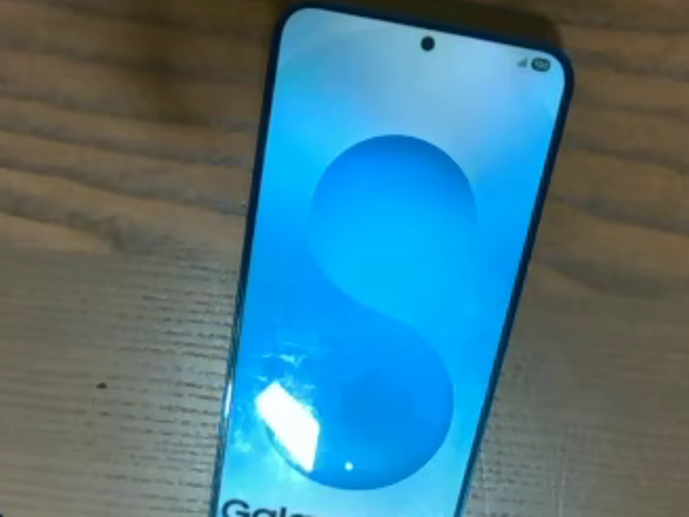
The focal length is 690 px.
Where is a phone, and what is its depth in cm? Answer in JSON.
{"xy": [414, 108], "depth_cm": 16.9}
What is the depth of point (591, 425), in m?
0.207
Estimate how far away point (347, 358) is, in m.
0.190
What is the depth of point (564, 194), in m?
0.185
